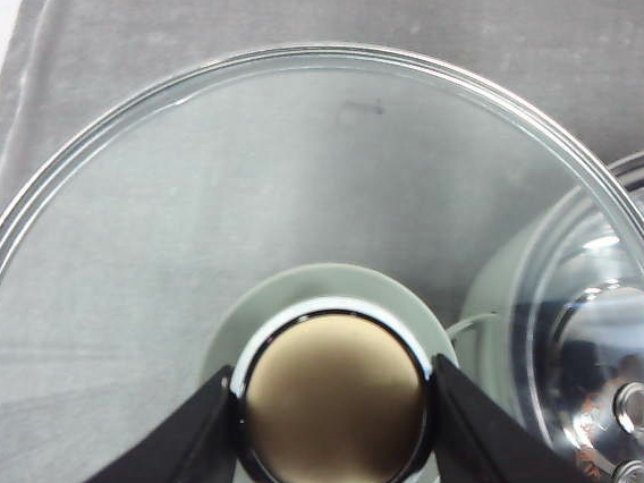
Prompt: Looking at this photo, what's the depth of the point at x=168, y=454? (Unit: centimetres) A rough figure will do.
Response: Estimated at 8 centimetres.

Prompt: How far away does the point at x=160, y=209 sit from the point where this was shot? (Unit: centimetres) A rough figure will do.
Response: 45 centimetres.

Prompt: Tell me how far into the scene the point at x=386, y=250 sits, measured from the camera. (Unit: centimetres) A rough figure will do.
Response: It's 42 centimetres away.

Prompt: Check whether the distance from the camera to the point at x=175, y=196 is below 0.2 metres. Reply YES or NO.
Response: NO

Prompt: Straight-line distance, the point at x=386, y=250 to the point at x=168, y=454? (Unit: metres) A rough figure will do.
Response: Approximately 0.34 metres.

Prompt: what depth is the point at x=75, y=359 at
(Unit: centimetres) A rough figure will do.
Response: It's roughly 41 centimetres from the lens.

